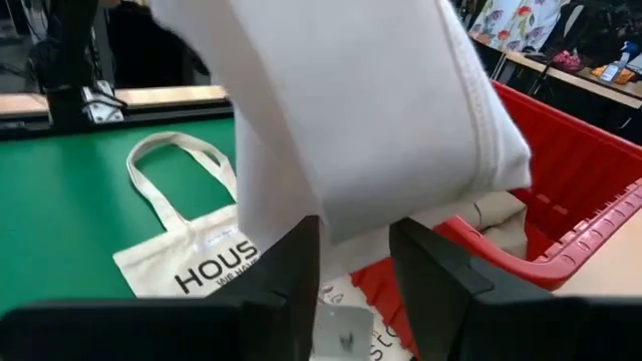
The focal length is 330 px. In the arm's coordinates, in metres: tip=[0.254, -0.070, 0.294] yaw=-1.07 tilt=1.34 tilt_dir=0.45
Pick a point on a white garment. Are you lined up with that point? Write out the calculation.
White garment: at (379, 138)
Going straight down, the gripper lands at: (351, 235)
Offset right in the picture ≈ 0.001 m
Offset up in the picture ≈ 0.008 m
Picture right, in the arm's axes = (cos(yaw), sin(yaw)) = (cos(-1.07), sin(-1.07)) = (0.480, -0.877)
Picture up, in the arm's axes = (-sin(yaw), cos(yaw)) = (0.877, 0.480)
Move = offset right × picture right + offset up × picture up = 0.001 × (0.480, -0.877) + 0.008 × (0.877, 0.480) = (0.007, 0.003) m
Target = tip + move = (0.254, -0.070) + (0.007, 0.003) = (0.261, -0.067) m
Distance to move = √(0.007² + 0.003²) = 0.008 m
Lined up (within 0.02 m)? 0.008 < 0.02, so yes
